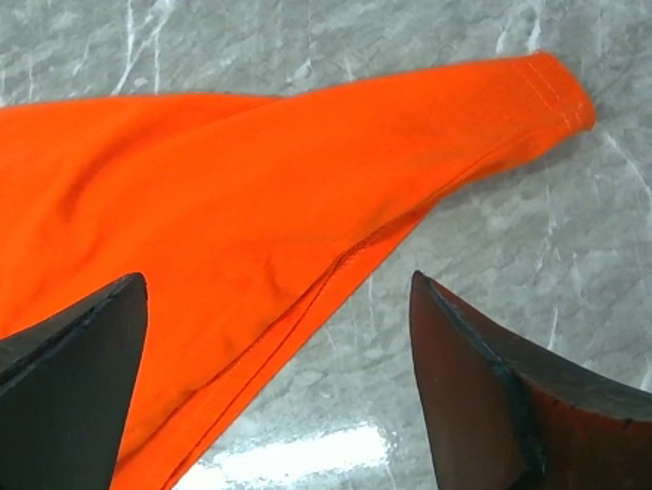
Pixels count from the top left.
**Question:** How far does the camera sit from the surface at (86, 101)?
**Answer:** 352 millimetres

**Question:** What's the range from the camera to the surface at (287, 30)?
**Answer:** 327 millimetres

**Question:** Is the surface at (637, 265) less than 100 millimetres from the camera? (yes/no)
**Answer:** no

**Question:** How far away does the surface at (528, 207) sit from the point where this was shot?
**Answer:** 293 millimetres

